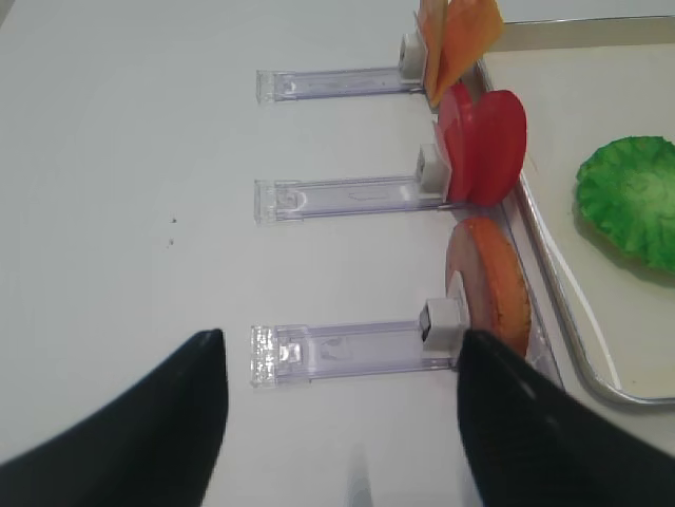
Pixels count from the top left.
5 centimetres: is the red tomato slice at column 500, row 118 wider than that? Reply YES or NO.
NO.
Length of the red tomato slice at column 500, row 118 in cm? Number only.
7.7
